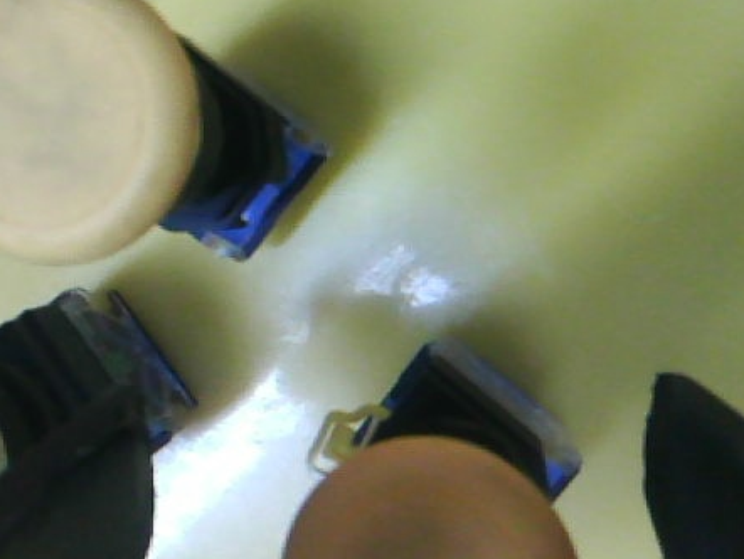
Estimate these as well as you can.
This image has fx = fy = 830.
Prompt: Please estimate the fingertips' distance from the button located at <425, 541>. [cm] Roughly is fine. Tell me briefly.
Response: The gap is 2 cm.

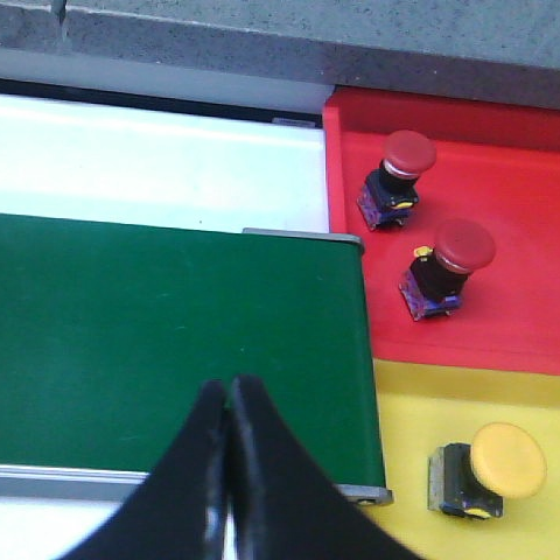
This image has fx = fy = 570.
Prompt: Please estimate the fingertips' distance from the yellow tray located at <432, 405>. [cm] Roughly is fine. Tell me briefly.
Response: The gap is 30 cm.

